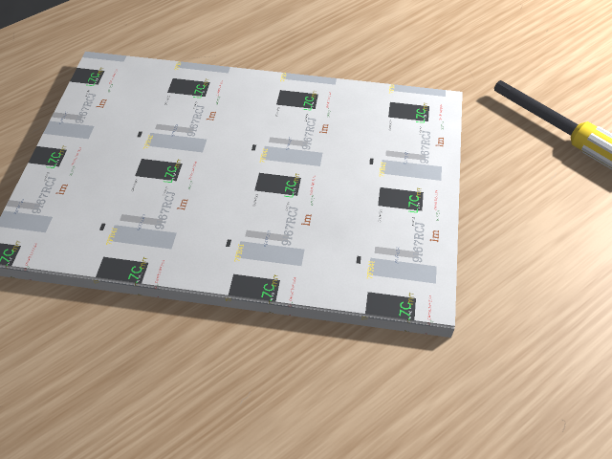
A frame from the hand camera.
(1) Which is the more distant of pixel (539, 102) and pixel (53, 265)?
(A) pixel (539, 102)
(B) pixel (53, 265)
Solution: (A)
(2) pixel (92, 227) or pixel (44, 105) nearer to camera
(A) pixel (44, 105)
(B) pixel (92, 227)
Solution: (B)
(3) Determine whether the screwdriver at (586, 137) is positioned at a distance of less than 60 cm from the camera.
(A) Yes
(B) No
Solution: (A)
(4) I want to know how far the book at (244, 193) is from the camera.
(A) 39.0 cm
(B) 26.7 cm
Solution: (A)
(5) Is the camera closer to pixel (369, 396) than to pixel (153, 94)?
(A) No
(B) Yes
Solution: (B)
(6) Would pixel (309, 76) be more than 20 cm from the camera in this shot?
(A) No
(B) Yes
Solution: (B)
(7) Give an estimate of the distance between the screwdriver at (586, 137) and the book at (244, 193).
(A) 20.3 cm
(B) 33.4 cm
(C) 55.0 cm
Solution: (A)
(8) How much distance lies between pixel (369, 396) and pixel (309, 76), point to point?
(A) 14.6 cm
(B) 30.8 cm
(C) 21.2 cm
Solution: (C)
